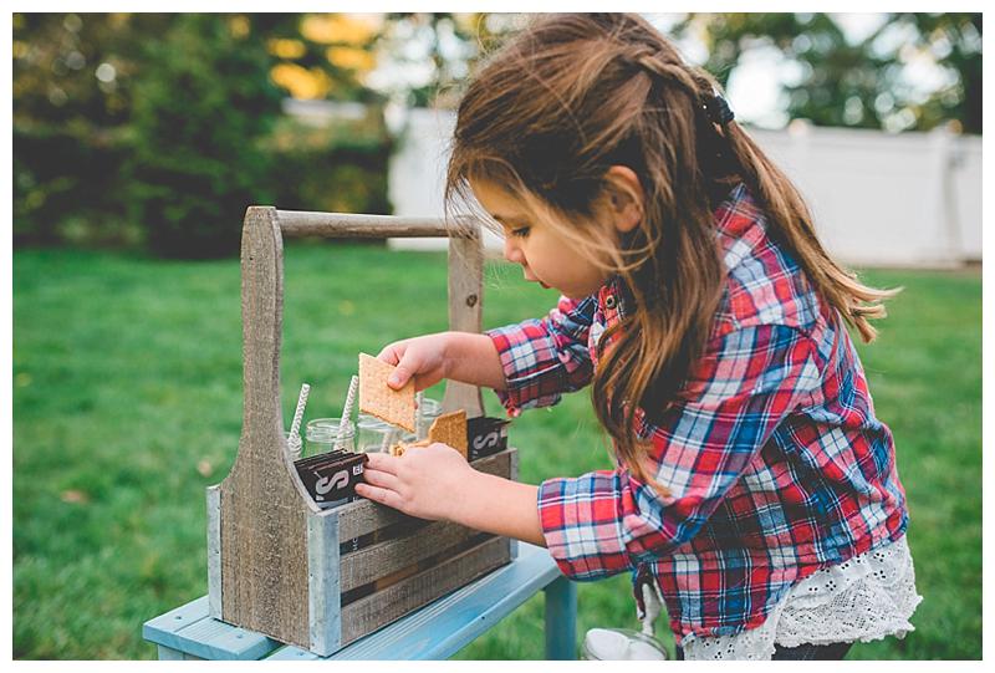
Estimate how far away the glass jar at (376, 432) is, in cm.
145.3
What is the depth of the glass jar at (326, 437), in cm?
136.5
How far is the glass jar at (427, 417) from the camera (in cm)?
151.8
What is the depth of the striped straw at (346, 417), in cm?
133.2
